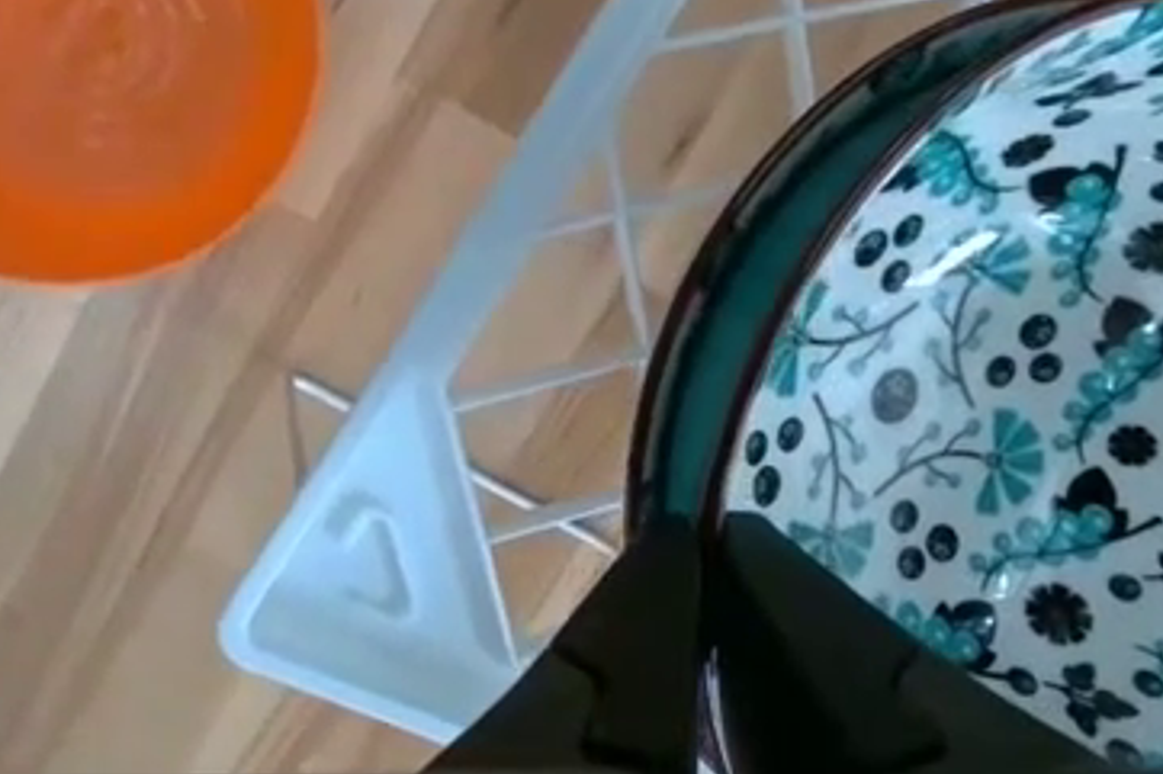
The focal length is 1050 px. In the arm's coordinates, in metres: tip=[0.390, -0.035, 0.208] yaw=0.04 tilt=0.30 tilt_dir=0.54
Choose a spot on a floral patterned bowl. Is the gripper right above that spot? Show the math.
Floral patterned bowl: at (1077, 409)
Going straight down, the gripper lands at: (454, 289)
Offset right in the picture ≈ 0.080 m
Offset up in the picture ≈ 0.001 m
Picture right, in the arm's axes = (cos(yaw), sin(yaw)) = (cos(0.04), sin(0.04)) = (0.999, 0.040)
Picture up, in the arm's axes = (-sin(yaw), cos(yaw)) = (-0.040, 0.999)
Move = offset right × picture right + offset up × picture up = 0.080 × (0.999, 0.040) + 0.001 × (-0.040, 0.999) = (0.080, 0.004) m
Goal = tip + move = (0.390, -0.035) + (0.080, 0.004) = (0.470, -0.031) m
Distance to move = √(0.080² + 0.004²) = 0.080 m
Lined up (within 0.02 m)? 0.080 ≥ 0.02, so no
